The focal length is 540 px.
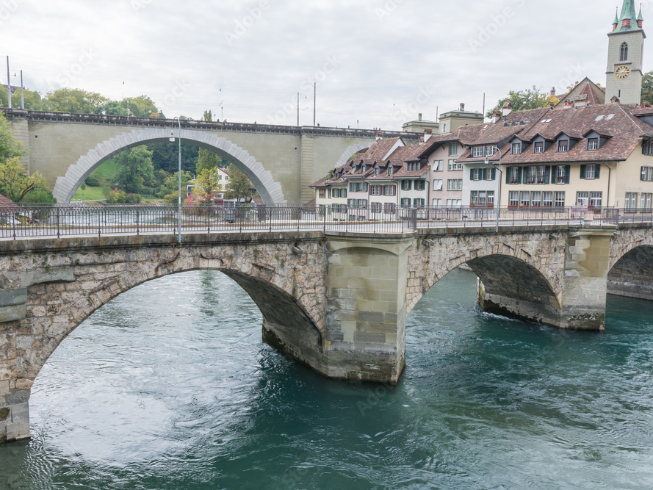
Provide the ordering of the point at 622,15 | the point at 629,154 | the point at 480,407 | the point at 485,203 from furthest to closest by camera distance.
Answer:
the point at 622,15 → the point at 485,203 → the point at 629,154 → the point at 480,407

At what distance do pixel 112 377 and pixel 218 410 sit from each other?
16.4 ft

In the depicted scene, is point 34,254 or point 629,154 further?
point 629,154

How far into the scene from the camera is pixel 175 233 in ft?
55.9

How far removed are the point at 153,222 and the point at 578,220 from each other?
23189 millimetres

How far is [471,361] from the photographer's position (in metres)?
24.2

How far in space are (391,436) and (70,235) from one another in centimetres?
1147

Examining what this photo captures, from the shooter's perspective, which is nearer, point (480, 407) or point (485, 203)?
point (480, 407)

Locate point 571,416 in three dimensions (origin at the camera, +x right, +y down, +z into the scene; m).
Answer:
(8.53, 5.96, 18.64)

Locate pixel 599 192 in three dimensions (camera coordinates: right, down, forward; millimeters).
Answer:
(17929, -3434, 35136)

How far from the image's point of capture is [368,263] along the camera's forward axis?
20.2m

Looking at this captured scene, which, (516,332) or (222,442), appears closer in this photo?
(222,442)

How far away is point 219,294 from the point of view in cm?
3681

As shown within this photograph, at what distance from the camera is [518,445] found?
1661 cm

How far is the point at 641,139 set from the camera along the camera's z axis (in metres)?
34.9

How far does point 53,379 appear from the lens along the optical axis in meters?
20.8

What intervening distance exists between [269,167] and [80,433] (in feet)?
131

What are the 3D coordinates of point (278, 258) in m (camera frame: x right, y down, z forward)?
(-1.70, 0.47, 19.34)

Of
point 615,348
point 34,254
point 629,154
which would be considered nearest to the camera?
point 34,254

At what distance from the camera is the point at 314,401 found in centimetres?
1947

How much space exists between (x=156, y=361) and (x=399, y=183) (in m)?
34.6

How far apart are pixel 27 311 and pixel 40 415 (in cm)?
496

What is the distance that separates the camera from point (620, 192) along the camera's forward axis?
3470 centimetres
